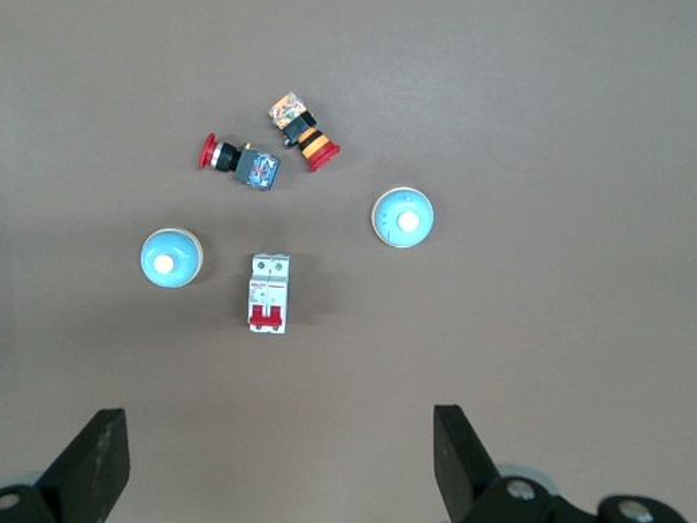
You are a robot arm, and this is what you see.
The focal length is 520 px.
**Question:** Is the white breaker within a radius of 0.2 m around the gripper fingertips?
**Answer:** No

